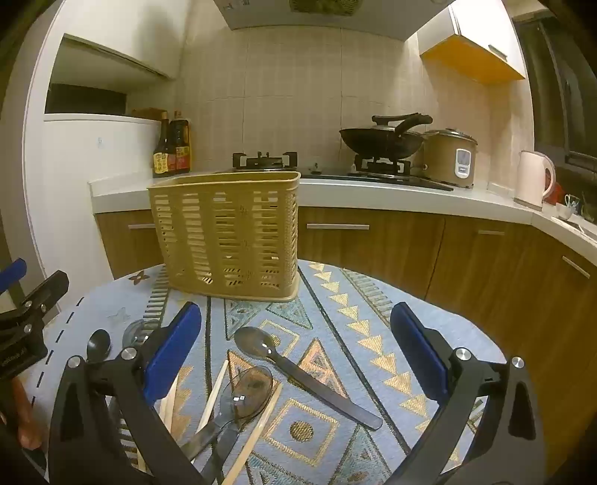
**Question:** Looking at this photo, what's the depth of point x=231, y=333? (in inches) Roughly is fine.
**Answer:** ~9 in

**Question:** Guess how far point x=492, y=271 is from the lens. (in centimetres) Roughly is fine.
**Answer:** ~56 cm

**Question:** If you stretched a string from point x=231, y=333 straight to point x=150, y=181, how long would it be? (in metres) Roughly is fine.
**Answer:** ~0.73 m

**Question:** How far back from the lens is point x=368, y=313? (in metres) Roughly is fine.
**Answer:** ~0.25 m

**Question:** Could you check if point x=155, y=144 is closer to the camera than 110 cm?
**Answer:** yes

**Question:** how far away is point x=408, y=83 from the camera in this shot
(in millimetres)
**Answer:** ~817 mm

